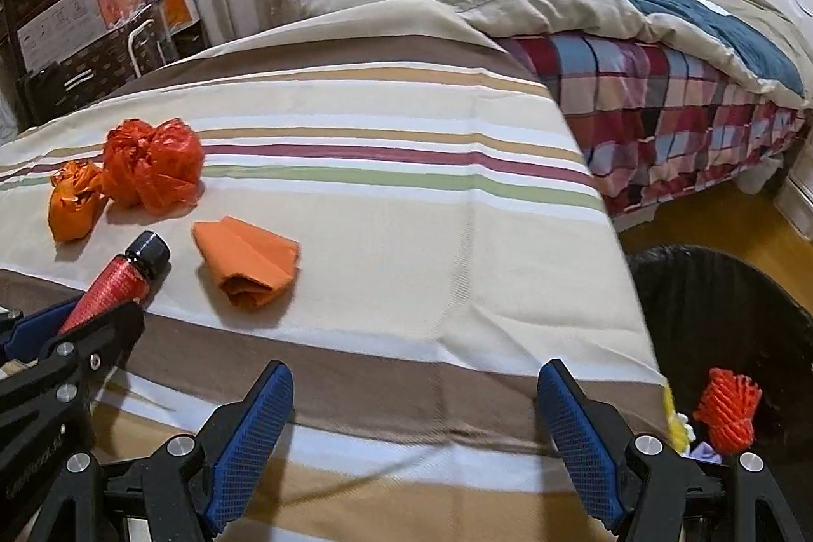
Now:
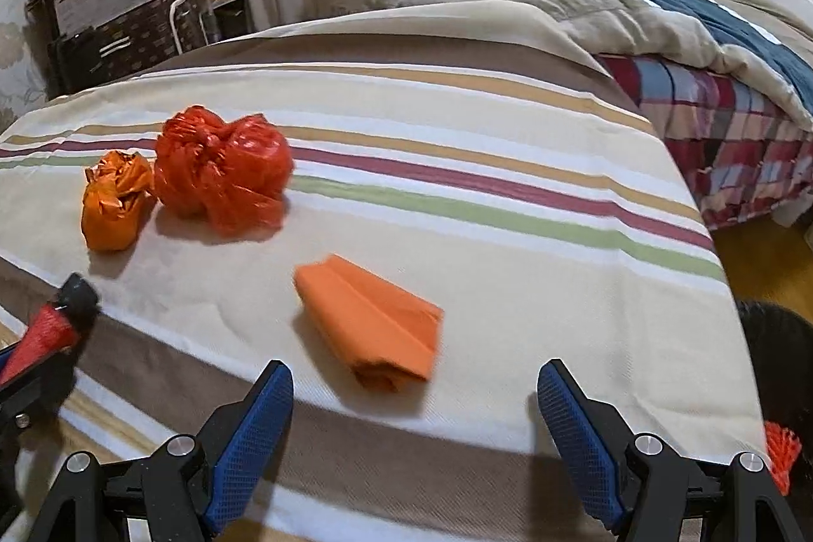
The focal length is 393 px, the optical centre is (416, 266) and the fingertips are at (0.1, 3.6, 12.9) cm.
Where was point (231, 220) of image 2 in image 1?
[157, 202]
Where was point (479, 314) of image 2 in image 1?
[338, 249]
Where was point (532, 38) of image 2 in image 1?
[429, 28]
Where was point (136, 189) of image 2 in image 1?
[90, 188]
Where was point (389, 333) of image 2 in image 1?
[253, 261]
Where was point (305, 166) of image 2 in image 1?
[221, 158]
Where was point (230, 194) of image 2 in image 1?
[155, 181]
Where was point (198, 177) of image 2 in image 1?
[133, 172]
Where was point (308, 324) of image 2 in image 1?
[207, 270]
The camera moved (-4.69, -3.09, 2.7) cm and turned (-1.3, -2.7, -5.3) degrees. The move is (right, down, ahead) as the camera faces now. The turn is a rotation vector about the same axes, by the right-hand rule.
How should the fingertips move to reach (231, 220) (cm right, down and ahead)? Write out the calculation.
In image 1: (157, 202)
Lens distortion: too large to triangulate
Depth by eye ≈ 15.7 cm
Right of the camera ≈ -8.1 cm
Down from the camera ≈ -2.0 cm
Offset = (right, down, depth) − fingertips = (-8.1, -2.0, 15.7) − (0.1, 3.6, 12.9) = (-8.2, -5.6, 2.8) cm
Is that point where the fingertips would close? no
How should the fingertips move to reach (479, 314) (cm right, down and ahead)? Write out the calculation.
In image 1: (338, 249)
Lens distortion: small
Without the rotation = (338, 249) rotated by (1.3, 2.7, 5.3) degrees = (359, 234)
Parallax in x = 359 − 479 = -120 px
Pixels from centre = 359 − 416 = -57 px
Depth = (focal length × move right − pixels from centre × move ahead) / parallax = (393 × (-4.69) − (-57) × 2.7) / (-120) = (-1843.17 − (-153.9)) / (-120) = -1689.27 / (-120) = 14.1 cm
Right of the camera = (x − centre x) × depth / focal length = (479 − 416) × 14.1 / 393 = 2.3 cm
Down from the camera = (y − centre y) × depth / focal length = (314 − 266) × 14.1 / 393 = 1.7 cm
Offset = (right, down, depth) − fingertips = (2.3, 1.7, 14.1) − (0.1, 3.6, 12.9) = (2.2, -1.9, 1.2) cm
Is that point where the fingertips would close? no
